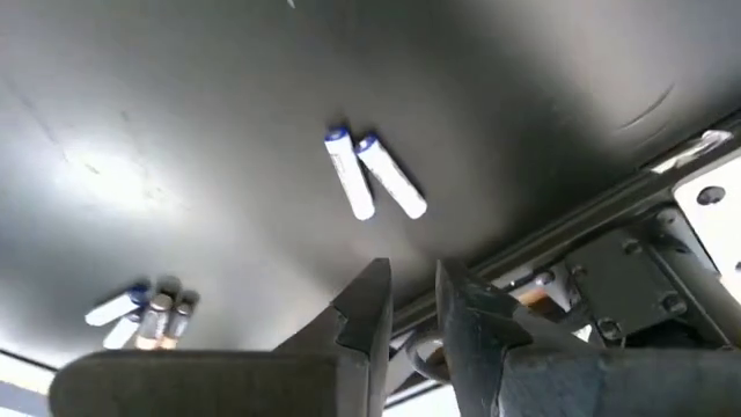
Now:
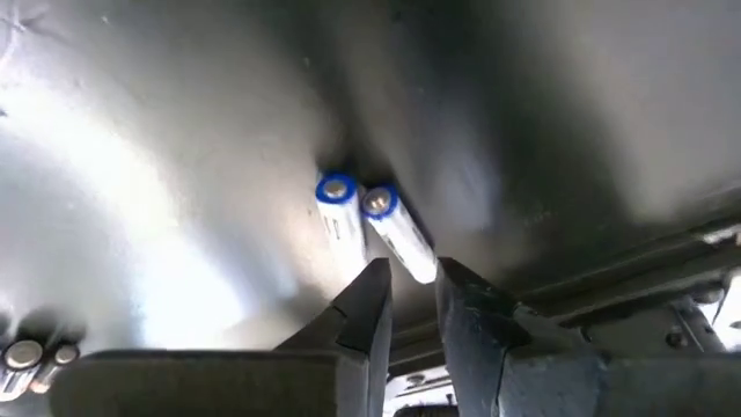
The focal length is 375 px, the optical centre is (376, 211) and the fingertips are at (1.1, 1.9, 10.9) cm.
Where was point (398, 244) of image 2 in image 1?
[387, 178]
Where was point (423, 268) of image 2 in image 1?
[410, 201]
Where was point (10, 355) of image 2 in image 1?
[154, 302]
